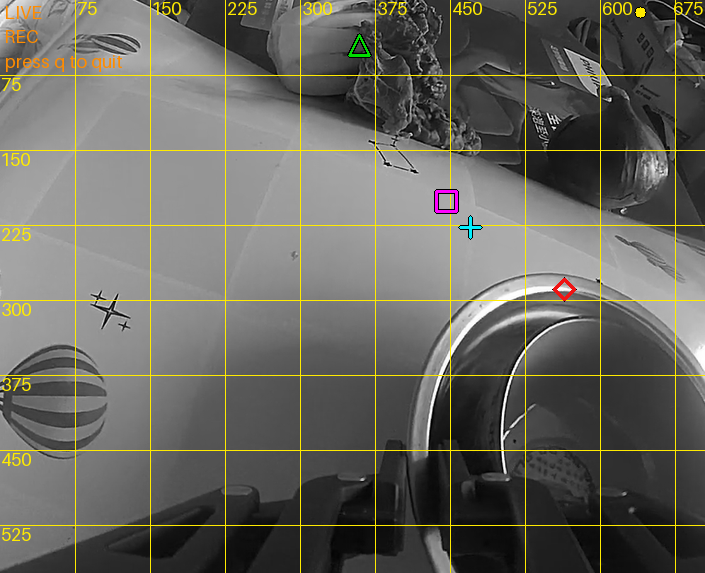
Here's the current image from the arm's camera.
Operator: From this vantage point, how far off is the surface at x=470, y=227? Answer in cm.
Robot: 27.1 cm
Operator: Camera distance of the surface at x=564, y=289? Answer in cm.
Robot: 17.6 cm
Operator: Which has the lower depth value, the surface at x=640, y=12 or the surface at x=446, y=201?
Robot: the surface at x=446, y=201
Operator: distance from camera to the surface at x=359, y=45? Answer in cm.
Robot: 32.6 cm
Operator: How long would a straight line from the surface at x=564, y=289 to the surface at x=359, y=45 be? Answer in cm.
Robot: 23.2 cm
